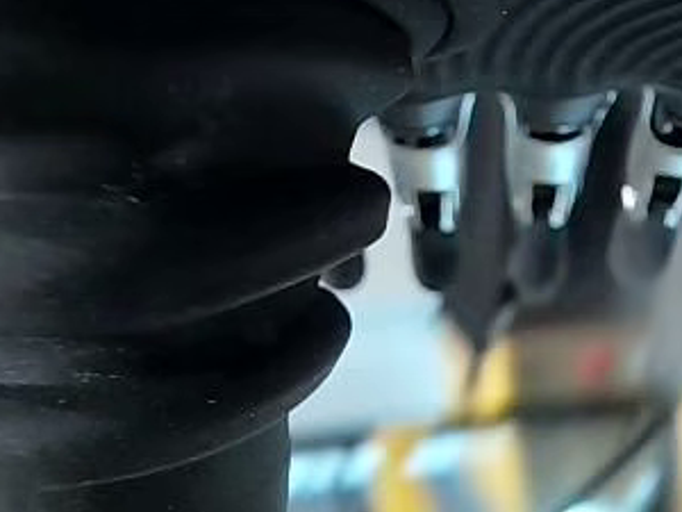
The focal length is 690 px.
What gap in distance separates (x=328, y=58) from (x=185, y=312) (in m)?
0.025

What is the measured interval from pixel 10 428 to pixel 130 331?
0.52 inches

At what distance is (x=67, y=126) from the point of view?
0.180 feet

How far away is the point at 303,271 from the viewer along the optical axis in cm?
6.9

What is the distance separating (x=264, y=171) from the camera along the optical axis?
0.065m

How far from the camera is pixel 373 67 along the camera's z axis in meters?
0.067

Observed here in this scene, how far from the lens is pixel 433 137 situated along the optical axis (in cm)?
14.3

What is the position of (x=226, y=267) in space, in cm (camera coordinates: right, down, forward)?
(-1.0, 0.1, 6.3)

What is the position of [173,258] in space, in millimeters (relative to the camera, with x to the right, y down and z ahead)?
(-14, 0, 60)

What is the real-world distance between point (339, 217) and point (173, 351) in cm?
2.0

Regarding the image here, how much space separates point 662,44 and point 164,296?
2.50 inches

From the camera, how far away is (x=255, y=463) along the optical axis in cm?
7.6

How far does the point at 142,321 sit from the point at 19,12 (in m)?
0.024

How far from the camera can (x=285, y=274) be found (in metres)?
0.067

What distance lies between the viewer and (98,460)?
0.063 meters

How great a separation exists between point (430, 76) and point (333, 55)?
3.2 cm

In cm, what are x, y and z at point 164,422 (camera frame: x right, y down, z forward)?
(-1.6, 1.5, 6.4)

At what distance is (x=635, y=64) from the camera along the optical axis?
8.6 cm
